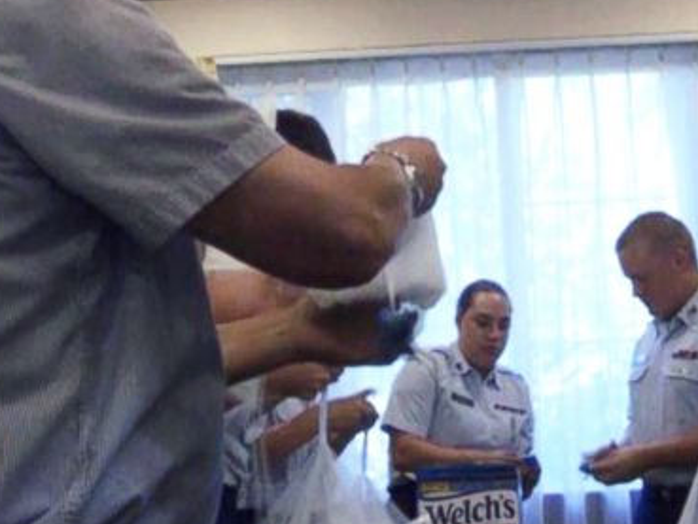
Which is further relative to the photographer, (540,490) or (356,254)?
(540,490)

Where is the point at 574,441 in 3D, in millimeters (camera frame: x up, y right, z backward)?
(-624, 781, -4668)

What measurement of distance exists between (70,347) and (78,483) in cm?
9

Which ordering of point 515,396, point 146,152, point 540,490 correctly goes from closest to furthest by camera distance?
point 146,152, point 515,396, point 540,490

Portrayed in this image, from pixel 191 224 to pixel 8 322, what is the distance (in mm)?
133

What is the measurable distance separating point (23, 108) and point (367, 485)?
57.4 inches

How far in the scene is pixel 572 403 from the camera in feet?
15.4

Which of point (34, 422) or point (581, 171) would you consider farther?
point (581, 171)

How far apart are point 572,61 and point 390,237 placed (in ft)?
13.4

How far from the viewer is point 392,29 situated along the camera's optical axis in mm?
4901

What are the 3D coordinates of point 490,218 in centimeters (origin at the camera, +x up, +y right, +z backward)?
(16, 51, -486)

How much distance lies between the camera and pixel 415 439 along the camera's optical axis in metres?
3.36

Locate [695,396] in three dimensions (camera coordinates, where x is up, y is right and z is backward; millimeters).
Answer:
(-342, 877, -3378)

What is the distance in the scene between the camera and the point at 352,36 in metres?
4.92

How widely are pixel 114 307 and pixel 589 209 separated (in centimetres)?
399

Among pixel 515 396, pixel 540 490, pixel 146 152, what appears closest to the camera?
pixel 146 152

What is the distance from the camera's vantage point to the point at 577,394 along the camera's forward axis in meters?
4.70

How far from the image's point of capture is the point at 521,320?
15.6 feet

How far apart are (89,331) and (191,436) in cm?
10

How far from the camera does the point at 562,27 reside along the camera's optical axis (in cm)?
480

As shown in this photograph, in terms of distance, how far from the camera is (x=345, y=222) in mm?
932

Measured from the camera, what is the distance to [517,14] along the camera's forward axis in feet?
15.8
